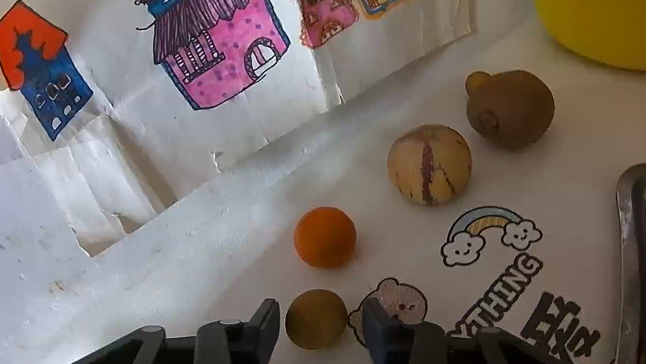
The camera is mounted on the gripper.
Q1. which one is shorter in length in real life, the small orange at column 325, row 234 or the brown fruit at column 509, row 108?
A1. The small orange

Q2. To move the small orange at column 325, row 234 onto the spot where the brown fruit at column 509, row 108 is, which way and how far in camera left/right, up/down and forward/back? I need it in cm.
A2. Right by 11.4 centimetres, up by 7.7 centimetres, forward by 0.4 centimetres

